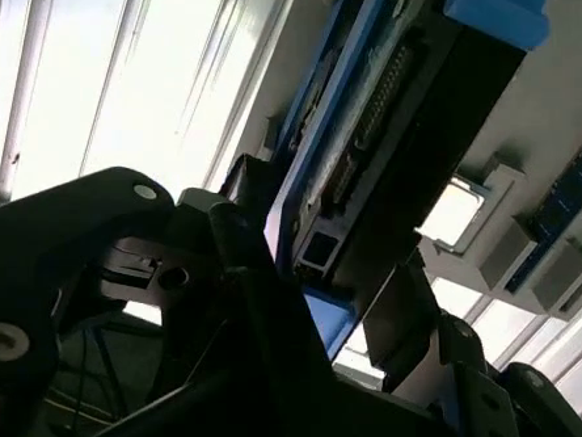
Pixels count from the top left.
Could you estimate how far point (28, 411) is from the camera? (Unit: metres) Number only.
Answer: 0.062
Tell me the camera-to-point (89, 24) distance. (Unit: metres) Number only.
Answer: 0.246
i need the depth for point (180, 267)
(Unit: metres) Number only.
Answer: 0.104
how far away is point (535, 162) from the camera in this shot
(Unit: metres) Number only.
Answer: 0.262
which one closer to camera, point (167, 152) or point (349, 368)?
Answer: point (167, 152)
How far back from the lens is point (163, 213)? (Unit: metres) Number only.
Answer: 0.103
